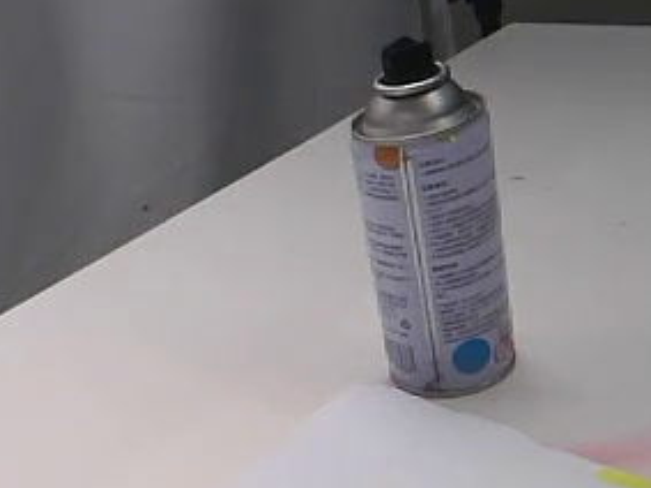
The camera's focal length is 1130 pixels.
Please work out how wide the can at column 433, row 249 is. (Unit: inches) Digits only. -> 2.3
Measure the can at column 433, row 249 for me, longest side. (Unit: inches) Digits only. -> 6.5
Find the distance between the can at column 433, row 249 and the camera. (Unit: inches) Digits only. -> 19.5
